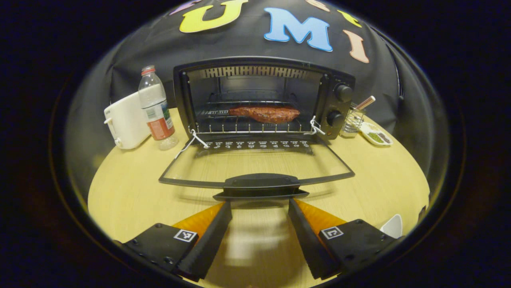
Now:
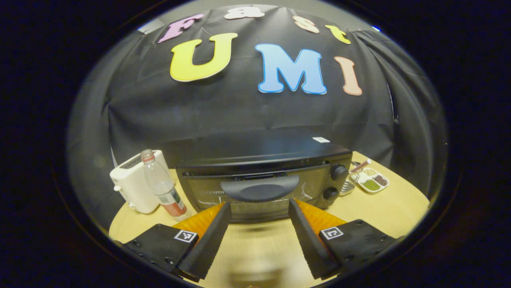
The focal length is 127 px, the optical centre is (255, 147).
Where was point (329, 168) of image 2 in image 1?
[332, 83]
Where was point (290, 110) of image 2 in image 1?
[294, 58]
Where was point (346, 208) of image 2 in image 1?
[350, 151]
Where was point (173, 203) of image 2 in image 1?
[160, 118]
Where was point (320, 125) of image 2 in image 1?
hidden
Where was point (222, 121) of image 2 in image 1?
hidden
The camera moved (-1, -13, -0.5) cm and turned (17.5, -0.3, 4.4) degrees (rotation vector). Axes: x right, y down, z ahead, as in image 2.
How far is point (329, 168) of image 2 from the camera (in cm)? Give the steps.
In image 1: (332, 83)
Lens distortion: too large to triangulate
Estimated depth ≈ 20.9 cm
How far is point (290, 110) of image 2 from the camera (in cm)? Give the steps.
In image 1: (294, 58)
Lens distortion: too large to triangulate
Estimated depth ≈ 56.3 cm
